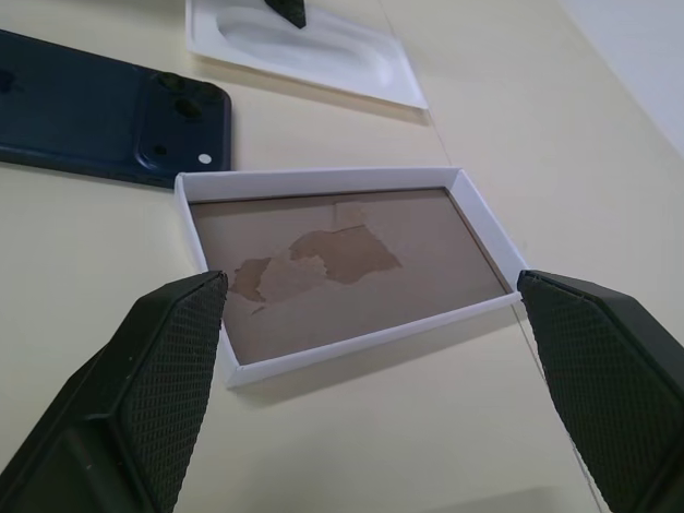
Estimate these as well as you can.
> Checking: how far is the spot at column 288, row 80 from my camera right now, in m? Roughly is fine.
Estimated at 0.29 meters.
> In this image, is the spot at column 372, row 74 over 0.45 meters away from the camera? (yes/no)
No.
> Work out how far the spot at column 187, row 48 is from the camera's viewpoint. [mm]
I'd say 264 millimeters.
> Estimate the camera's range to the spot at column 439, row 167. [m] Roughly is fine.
It's 0.27 meters away.
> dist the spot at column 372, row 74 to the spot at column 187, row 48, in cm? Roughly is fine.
14 centimeters
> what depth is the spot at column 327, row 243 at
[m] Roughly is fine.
0.22 meters.
